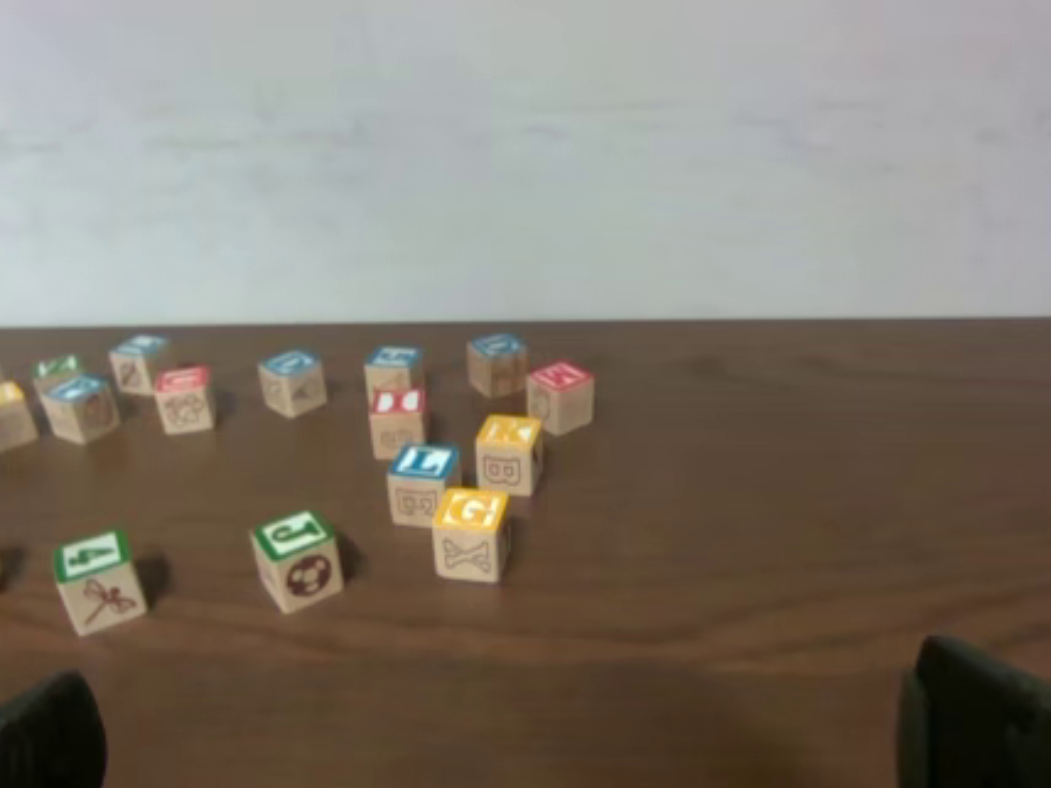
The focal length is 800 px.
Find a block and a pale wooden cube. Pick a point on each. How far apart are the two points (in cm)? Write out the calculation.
Block: pixel (290, 541), depth ≈ 34.4 cm
Pale wooden cube: pixel (472, 538), depth ≈ 34.5 cm
Gap across the image ≈ 7.8 cm
Depth gap = 34.5 − 34.4 = 0.1 cm
Total distance = √(gap across the image² + depth gap²) = √(7.8² + 0.1²) = 7.8 cm
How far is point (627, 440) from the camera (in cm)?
45.7
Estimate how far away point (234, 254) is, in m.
0.602
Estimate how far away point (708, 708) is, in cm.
29.2
